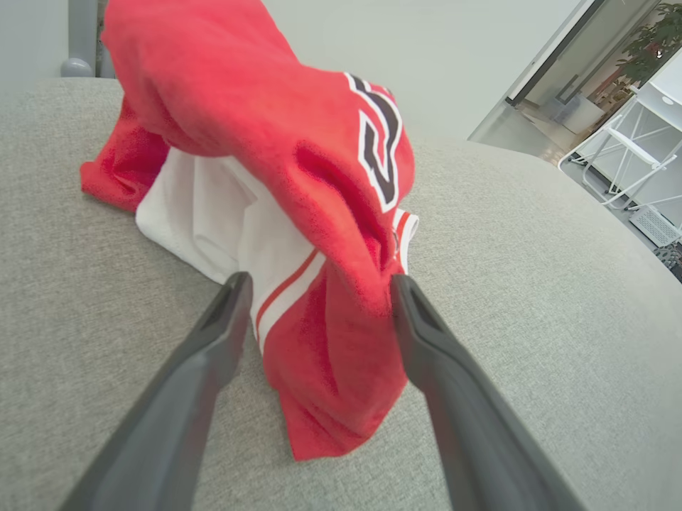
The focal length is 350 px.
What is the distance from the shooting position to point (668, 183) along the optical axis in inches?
100.62

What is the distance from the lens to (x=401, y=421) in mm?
169

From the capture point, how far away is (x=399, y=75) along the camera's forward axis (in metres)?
0.807

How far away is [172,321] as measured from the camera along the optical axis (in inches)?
6.22

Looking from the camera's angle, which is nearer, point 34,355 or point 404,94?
point 34,355

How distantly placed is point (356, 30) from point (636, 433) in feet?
2.353

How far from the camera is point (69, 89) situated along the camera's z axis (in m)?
0.255

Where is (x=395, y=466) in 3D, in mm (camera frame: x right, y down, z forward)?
(25, 95, 153)

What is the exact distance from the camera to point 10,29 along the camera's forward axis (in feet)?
1.390

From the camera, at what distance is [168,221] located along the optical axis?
175 mm

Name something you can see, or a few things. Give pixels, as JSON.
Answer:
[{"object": "jersey", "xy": [280, 142]}]

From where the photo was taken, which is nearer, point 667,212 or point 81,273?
point 81,273

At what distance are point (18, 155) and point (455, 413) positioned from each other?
0.270 m

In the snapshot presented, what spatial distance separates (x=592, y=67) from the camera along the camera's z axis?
3.783m

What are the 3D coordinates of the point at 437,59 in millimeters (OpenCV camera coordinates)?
(213, -434, 827)

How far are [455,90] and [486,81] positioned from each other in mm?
102

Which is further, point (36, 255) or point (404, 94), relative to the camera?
point (404, 94)

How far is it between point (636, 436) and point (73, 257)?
1.244 feet
